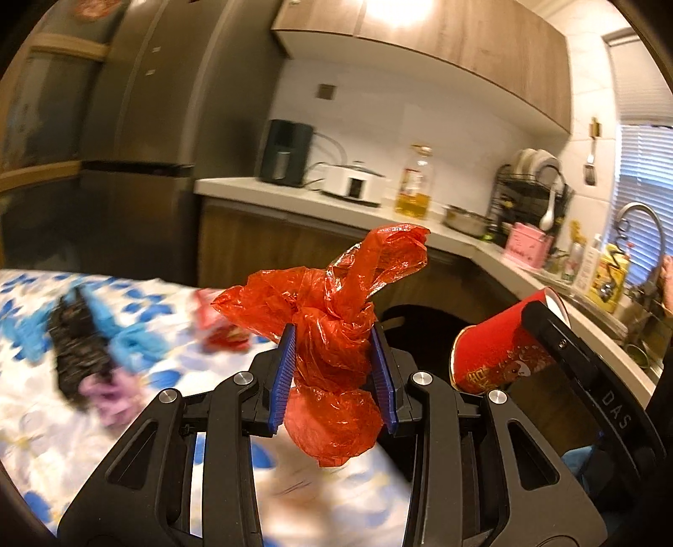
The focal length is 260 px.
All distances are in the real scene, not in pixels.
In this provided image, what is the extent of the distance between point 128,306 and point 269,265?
57.6 centimetres

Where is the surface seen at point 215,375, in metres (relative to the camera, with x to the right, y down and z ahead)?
(-0.142, 0.128, 0.265)

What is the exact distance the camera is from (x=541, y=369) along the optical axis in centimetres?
11.6

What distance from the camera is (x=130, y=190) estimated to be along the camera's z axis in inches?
26.50

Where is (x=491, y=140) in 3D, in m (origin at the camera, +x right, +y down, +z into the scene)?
(0.900, -0.727, 1.127)

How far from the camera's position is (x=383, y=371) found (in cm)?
8.4

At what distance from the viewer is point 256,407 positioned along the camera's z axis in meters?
0.07

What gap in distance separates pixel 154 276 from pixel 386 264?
95.2 cm

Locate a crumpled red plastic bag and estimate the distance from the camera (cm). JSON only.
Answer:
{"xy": [337, 320], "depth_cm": 12.5}

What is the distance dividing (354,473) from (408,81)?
1.54 meters

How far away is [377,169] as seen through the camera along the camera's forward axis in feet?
4.09

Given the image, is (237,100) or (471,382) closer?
(471,382)

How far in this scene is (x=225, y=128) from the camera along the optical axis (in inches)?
32.39

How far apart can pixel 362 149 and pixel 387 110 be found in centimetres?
26.7

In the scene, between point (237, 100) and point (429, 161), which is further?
point (429, 161)

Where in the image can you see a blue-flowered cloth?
(38, 404)

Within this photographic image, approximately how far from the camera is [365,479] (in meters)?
0.19

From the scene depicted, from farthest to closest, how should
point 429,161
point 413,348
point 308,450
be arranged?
point 429,161
point 413,348
point 308,450

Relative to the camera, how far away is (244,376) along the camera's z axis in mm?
74
